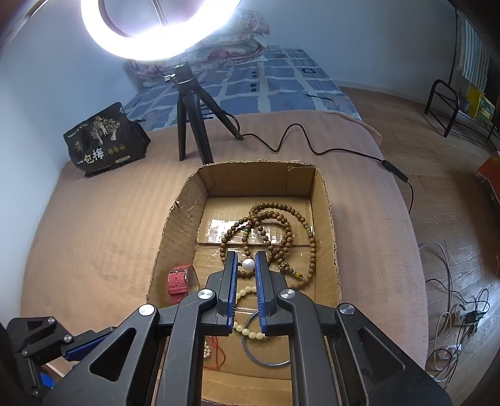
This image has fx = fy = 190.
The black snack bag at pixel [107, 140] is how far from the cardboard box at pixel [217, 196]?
0.320 m
